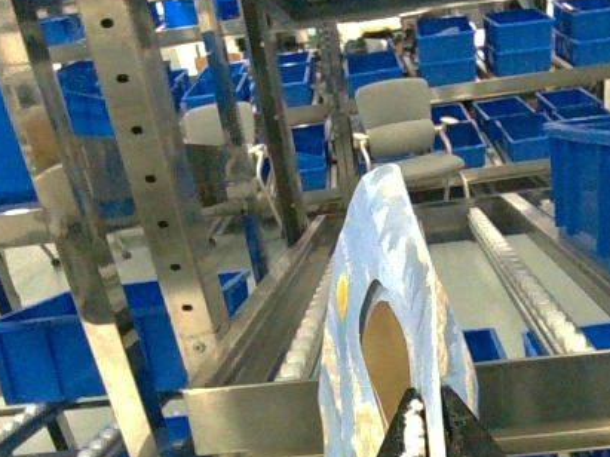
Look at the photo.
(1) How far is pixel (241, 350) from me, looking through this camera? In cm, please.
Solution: 68.1
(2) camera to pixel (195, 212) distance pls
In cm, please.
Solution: 67.6
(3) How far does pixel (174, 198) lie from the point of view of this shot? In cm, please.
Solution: 64.4
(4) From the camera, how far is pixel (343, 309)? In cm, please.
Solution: 16.8
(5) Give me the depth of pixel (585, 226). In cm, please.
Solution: 79.1
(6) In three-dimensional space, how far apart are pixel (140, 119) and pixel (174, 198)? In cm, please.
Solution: 8.4
